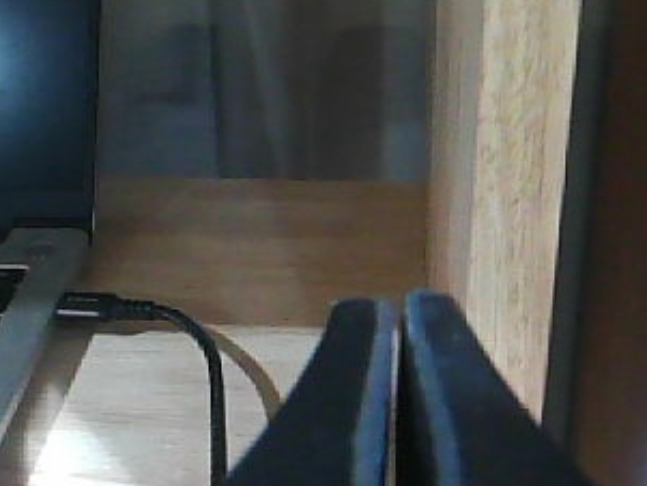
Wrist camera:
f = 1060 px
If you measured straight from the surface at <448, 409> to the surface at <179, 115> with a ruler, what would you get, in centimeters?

approx. 52.1 cm

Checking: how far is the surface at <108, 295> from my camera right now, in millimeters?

approx. 447 mm

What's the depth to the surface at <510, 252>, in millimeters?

approx. 221 mm

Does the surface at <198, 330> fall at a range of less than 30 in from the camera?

yes

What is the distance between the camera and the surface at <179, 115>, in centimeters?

approx. 59.9 cm

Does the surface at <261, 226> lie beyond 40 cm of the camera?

yes

